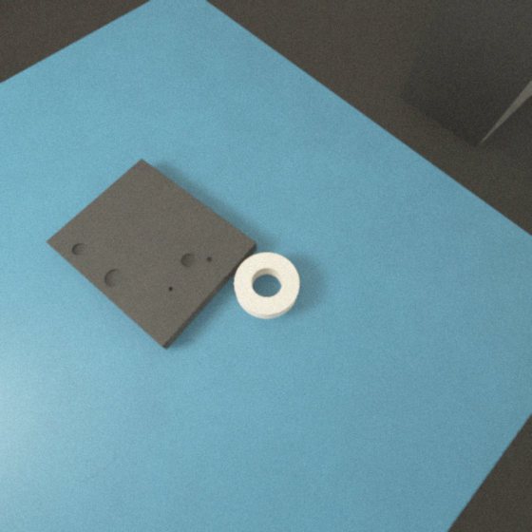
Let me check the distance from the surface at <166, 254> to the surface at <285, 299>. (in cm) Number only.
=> 13.4
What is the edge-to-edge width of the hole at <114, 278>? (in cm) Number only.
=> 2.0
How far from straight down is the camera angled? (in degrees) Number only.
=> 22
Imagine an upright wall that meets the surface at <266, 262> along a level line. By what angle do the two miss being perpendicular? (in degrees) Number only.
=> 1
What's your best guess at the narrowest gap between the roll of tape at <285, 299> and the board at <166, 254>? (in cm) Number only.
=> 0.4
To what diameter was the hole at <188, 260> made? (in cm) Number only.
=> 1.6
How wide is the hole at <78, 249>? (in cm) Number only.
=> 1.4
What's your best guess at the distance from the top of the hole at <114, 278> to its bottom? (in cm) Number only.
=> 0.3
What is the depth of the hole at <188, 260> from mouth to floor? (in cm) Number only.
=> 0.4
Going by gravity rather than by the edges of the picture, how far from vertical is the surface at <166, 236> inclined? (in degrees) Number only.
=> 90
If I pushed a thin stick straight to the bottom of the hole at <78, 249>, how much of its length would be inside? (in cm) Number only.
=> 0.3
